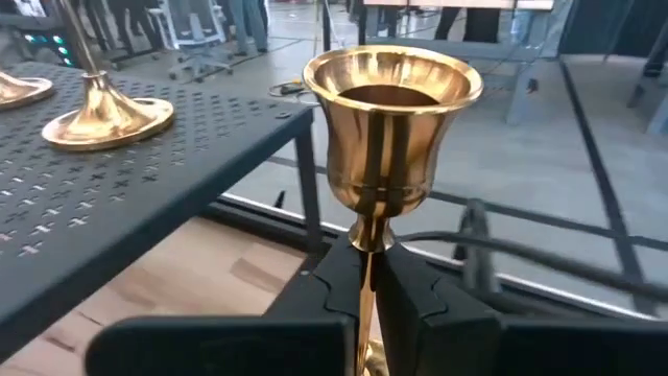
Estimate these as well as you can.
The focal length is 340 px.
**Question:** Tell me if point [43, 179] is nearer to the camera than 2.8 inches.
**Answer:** Nope

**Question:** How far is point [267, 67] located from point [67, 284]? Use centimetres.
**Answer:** 418.1 centimetres

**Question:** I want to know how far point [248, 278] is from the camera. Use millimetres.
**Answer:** 282 millimetres

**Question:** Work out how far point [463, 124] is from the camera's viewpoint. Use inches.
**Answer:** 100.2 inches

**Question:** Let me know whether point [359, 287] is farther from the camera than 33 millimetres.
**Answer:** Yep

